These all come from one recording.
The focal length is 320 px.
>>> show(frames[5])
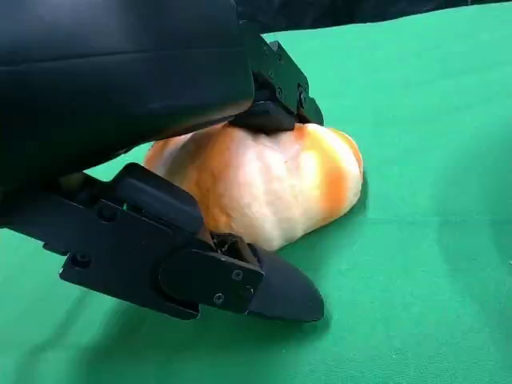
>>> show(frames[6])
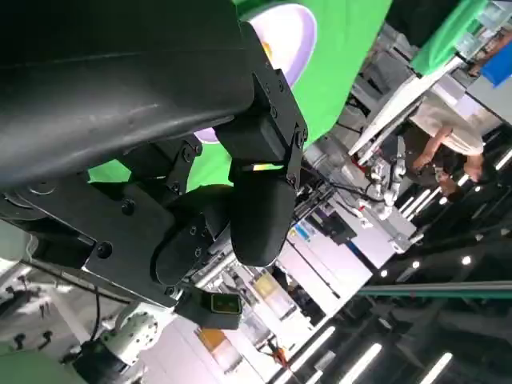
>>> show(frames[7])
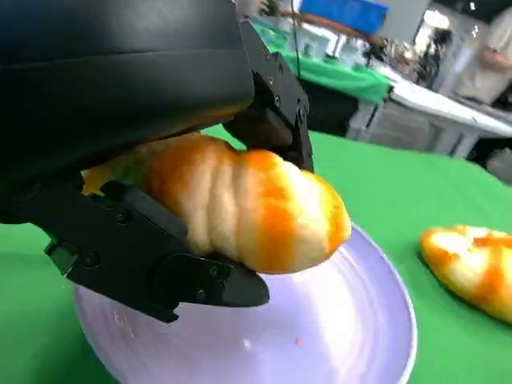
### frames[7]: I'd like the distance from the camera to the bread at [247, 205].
106 millimetres.

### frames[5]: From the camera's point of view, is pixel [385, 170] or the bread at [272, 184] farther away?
Pixel [385, 170].

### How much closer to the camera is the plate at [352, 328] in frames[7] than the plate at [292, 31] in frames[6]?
188 millimetres.

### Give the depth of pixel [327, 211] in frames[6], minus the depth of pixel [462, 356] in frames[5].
3248 millimetres.

